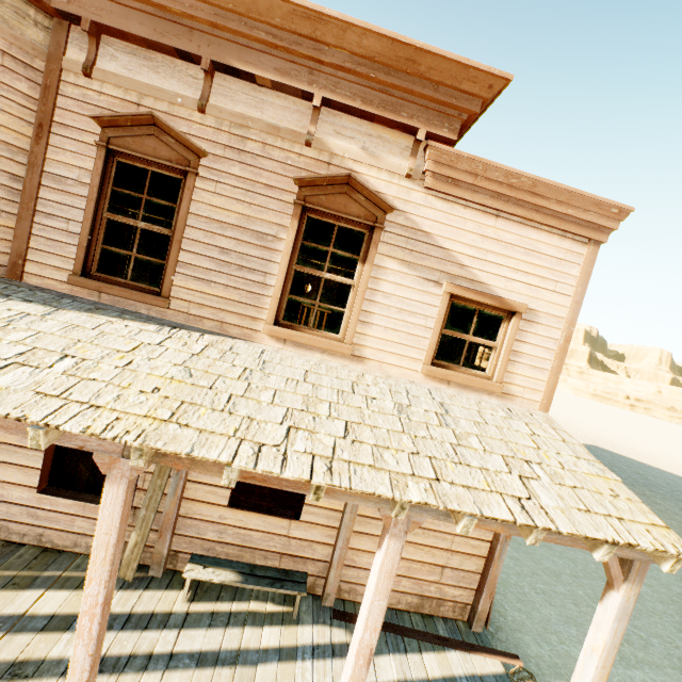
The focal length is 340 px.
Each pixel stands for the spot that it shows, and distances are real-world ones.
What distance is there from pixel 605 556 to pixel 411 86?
17.6 ft

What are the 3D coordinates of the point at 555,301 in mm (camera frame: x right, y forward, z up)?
(3168, 5031, 590)

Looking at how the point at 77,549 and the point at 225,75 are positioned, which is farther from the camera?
the point at 77,549

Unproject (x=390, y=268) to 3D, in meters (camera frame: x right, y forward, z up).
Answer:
(0.70, 4.79, 1.02)

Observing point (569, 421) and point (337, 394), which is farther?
point (569, 421)

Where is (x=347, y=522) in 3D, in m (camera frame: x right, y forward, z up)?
(0.10, 4.92, -2.62)

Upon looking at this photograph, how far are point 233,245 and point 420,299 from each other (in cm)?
268

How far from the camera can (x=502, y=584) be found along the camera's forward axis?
7.20 meters

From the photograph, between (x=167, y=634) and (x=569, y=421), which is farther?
(x=569, y=421)

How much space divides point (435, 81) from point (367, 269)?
2405 mm

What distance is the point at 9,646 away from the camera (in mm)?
3533

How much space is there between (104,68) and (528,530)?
6928 mm

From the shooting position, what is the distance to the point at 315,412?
350cm

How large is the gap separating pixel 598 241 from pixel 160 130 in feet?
20.4

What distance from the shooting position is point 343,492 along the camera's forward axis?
2.98 metres

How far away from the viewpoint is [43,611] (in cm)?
395

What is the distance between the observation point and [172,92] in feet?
14.2

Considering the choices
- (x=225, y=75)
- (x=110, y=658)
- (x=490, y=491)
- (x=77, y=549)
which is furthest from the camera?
(x=77, y=549)

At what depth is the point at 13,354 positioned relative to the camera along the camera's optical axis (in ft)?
9.91

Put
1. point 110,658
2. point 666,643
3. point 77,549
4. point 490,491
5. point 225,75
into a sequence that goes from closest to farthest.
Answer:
1. point 490,491
2. point 110,658
3. point 225,75
4. point 77,549
5. point 666,643

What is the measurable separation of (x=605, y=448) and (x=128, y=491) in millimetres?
32501

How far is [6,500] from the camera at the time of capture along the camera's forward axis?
467 cm

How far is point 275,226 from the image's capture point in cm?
461
